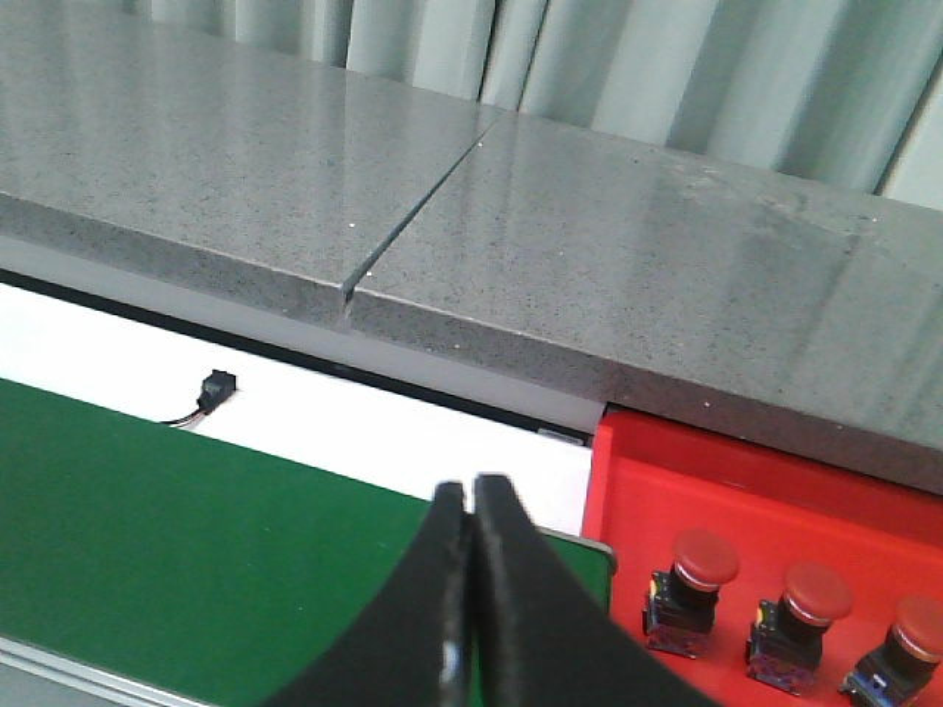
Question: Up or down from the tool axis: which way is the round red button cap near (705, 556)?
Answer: Down

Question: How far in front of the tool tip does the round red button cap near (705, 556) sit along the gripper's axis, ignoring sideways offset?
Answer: 25.0 cm

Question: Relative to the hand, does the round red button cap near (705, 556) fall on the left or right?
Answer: Right

